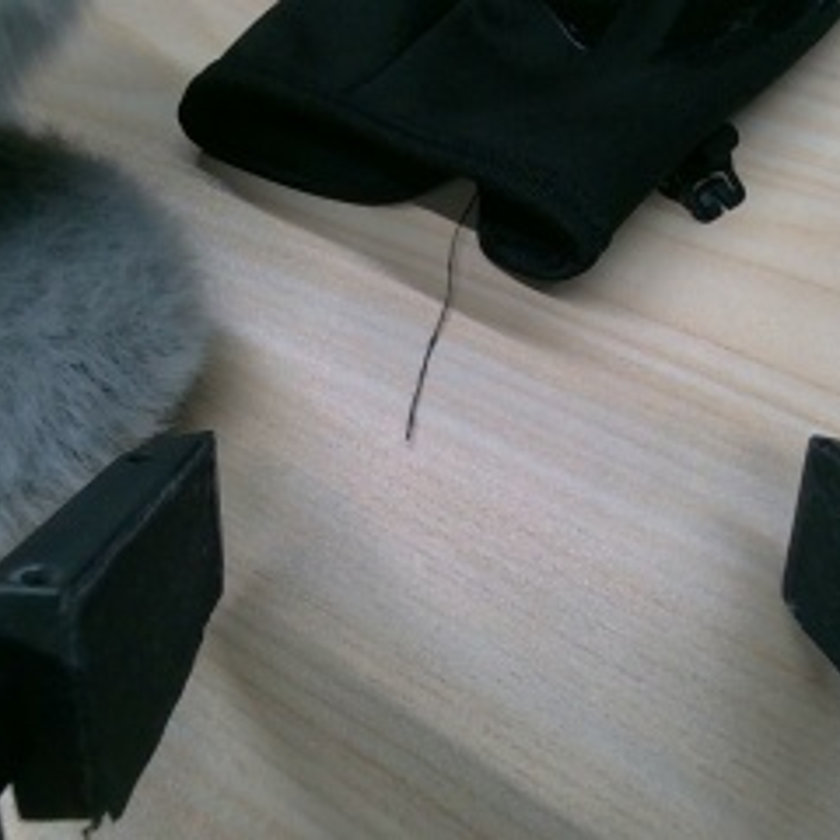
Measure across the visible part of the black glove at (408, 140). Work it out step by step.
Real size ≈ 10.2 cm
Edges: (197, 140), (733, 140)
Apparent size = 733 - 197 = 536 px
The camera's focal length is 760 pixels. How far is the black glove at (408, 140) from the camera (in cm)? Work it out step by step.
Depth = focal length * real size / apparent size = 760 * 10.2 / 536 = 14.5 cm
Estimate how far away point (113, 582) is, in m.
0.063
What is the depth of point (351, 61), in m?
0.137
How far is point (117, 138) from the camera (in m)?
0.156
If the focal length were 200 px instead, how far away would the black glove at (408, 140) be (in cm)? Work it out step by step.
Depth = focal length * real size / apparent size = 200 * 10.2 / 536 = 3.8 cm
